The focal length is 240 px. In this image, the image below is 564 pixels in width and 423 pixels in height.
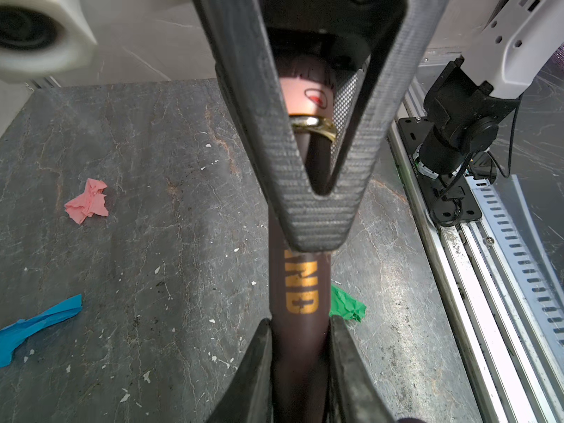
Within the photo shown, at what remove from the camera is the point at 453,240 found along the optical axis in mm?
312

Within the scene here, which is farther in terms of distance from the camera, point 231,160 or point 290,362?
point 231,160

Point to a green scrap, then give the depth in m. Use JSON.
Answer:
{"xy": [347, 305], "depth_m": 0.278}

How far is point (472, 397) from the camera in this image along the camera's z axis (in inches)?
9.45

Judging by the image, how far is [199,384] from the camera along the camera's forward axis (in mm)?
273

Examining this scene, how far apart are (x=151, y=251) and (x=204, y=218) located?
3.14 inches

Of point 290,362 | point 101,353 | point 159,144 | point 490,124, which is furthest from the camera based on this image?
point 159,144

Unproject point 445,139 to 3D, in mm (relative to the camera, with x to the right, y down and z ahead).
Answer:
(211, -88, 283)

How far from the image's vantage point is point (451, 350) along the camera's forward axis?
260 millimetres

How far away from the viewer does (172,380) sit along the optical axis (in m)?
0.277

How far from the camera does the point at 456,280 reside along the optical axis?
11.62 inches

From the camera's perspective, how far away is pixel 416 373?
255 millimetres

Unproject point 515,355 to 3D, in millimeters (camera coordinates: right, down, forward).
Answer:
(264, 152, 251)

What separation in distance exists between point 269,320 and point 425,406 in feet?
0.867

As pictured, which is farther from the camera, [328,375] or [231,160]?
[231,160]

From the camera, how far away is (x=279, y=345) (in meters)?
0.081

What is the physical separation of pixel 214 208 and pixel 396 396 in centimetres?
31.5

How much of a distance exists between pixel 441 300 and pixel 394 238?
3.59 inches
